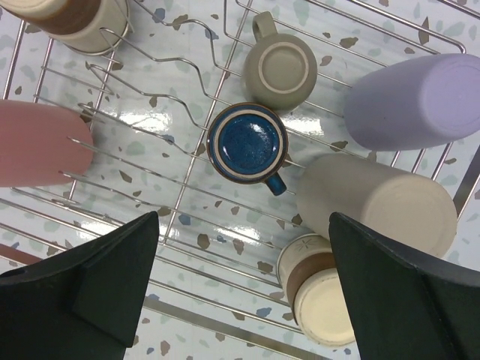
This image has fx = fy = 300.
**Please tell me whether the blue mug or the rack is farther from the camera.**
the rack

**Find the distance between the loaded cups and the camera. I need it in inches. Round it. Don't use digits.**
eight inches

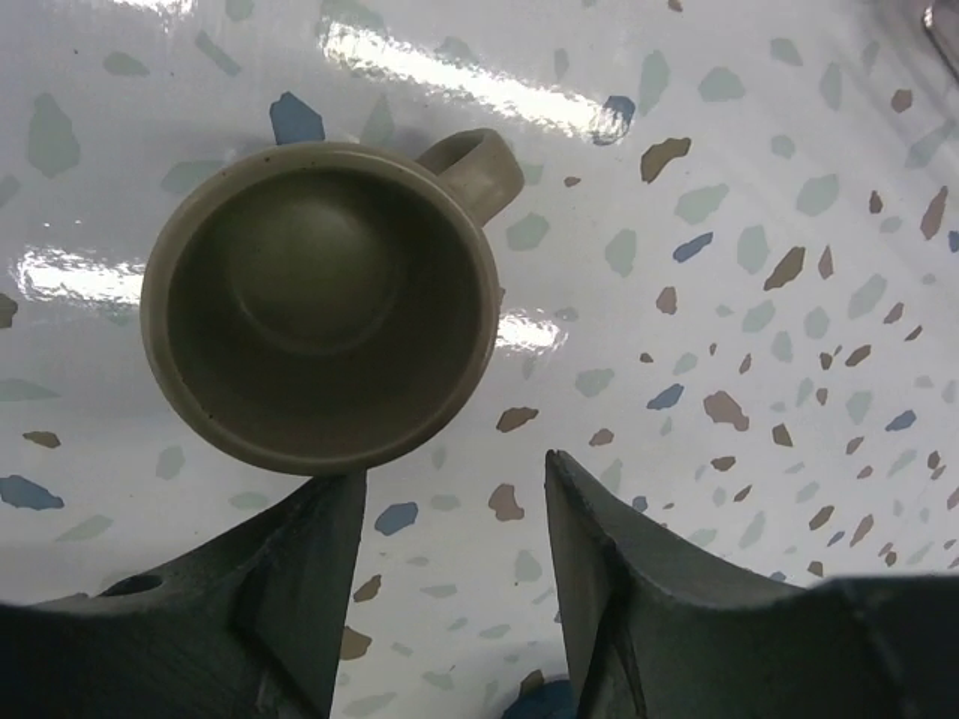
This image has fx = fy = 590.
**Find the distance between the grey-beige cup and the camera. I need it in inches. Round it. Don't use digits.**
six inches

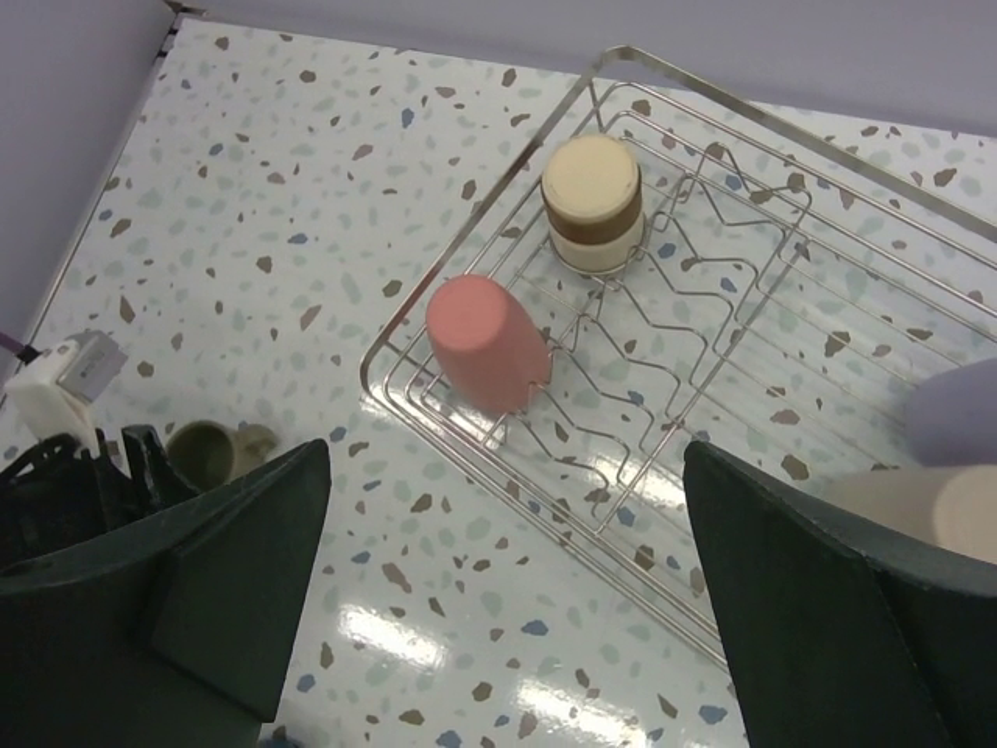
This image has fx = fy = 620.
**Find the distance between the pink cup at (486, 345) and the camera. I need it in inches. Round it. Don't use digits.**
fifteen inches

